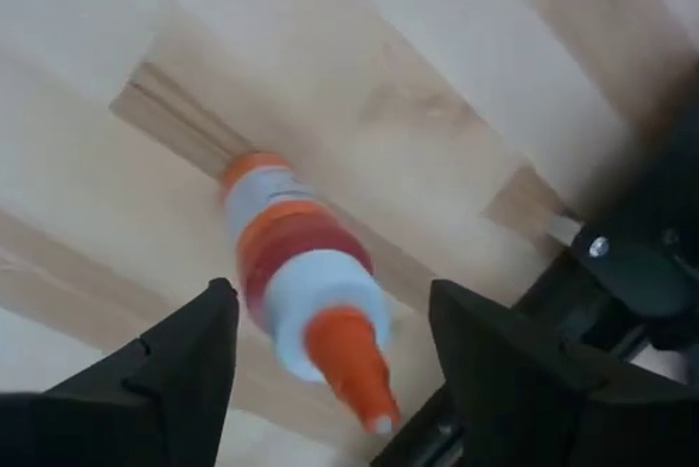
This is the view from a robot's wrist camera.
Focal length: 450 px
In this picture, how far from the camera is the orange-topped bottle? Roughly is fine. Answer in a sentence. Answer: The distance between the lens and the orange-topped bottle is 9 centimeters.
